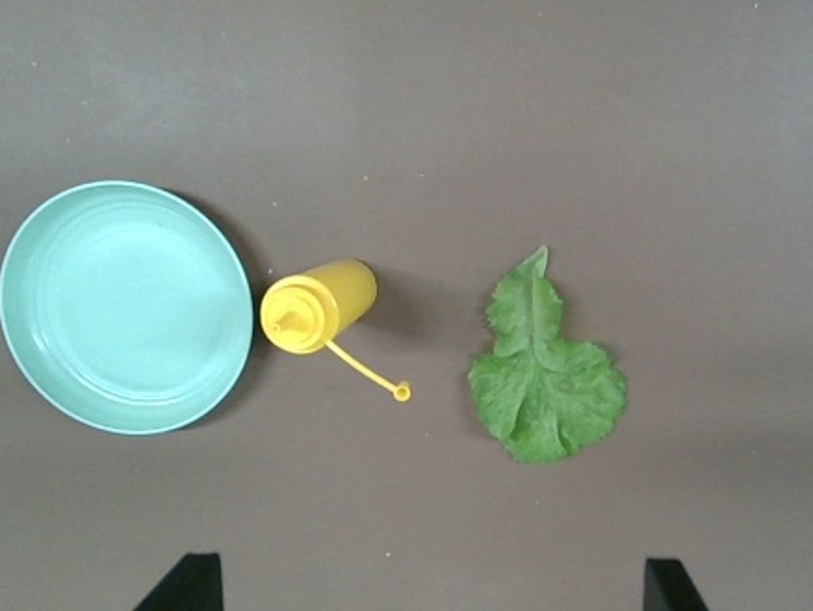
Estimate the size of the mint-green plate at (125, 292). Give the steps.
Real span ≈ 19.8 cm
Edges: (8, 249), (242, 366)
Span in pixels = √((242 - 8)² + (366 - 249)²) = 262 px
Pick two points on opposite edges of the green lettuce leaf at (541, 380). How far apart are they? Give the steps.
Real span ≈ 13.9 cm
Edges: (492, 298), (581, 446)
Span in pixels = √((581 - 492)² + (446 - 298)²) = 173 px
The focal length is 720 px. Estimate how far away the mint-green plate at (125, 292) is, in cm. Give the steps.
Depth = focal length · real span / span in pixels = 720 · 19.8 / 262 = 54.4 cm
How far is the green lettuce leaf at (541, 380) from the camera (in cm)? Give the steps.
Depth = focal length · real span / span in pixels = 720 · 13.9 / 173 = 57.8 cm
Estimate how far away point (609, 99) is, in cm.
53.6
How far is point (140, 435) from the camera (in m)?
0.592
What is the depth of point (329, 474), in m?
0.594
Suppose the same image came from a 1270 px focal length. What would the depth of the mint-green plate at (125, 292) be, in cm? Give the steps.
Depth = focal length · real span / span in pixels = 1270 · 19.8 / 262 = 96.0 cm
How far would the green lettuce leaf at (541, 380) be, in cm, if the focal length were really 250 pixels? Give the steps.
Depth = focal length · real span / span in pixels = 250 · 13.9 / 173 = 20.1 cm
